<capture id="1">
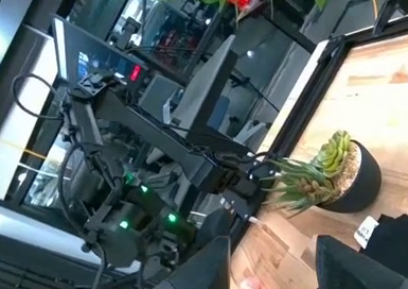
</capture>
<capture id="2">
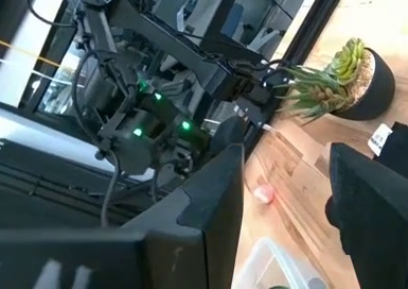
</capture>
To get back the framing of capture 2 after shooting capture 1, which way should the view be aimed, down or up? down
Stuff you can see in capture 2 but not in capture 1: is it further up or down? down
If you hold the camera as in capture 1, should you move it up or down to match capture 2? down
